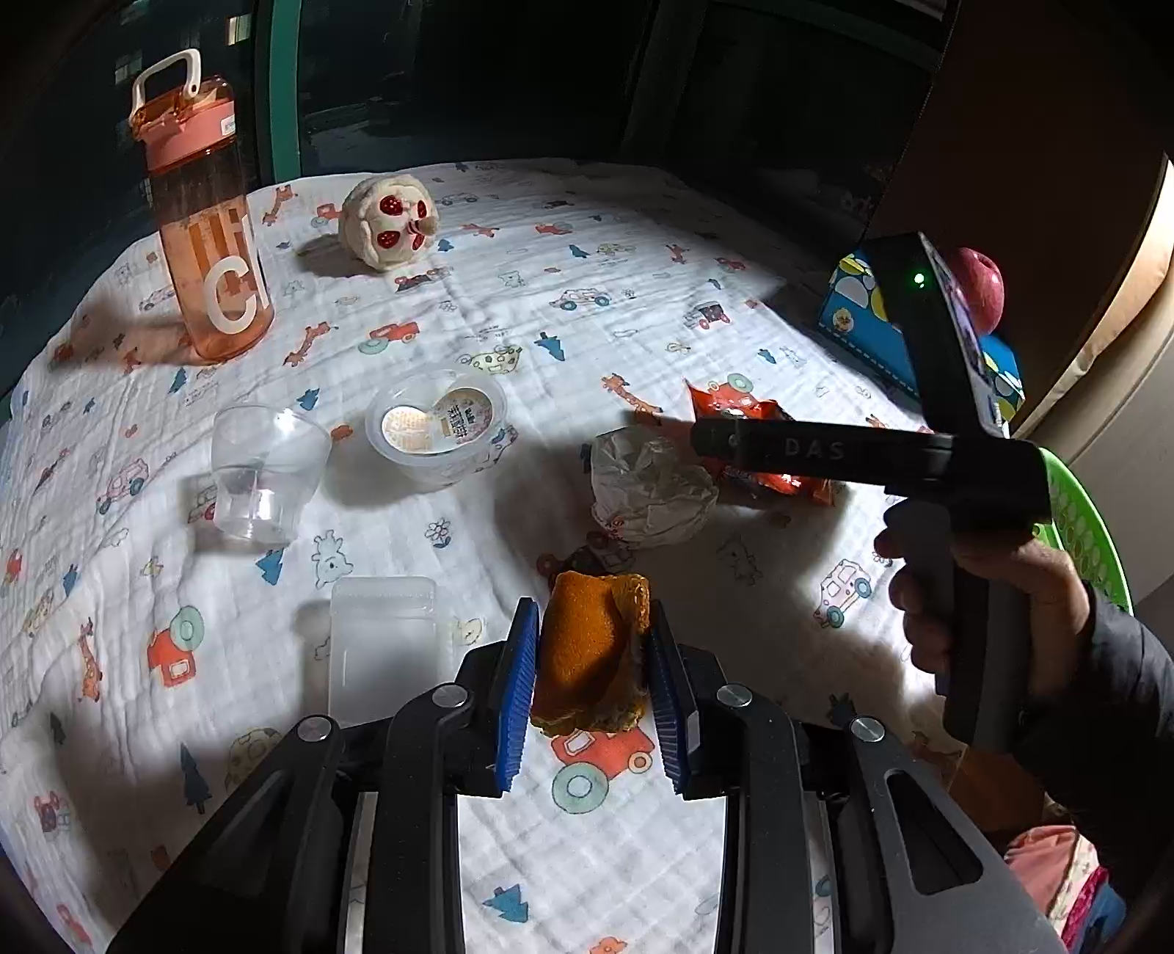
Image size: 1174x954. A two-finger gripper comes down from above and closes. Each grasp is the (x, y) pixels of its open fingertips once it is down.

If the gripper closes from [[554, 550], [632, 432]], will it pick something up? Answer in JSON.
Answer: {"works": true}

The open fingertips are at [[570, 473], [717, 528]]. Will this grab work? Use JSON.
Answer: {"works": true}

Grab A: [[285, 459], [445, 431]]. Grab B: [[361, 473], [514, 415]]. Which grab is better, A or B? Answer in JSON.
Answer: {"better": "B", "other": "finger_hits_object"}

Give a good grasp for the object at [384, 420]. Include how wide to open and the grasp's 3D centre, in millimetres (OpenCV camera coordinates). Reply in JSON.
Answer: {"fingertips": [[354, 456], [523, 429]], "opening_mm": 90, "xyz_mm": [-75, -29, 222]}

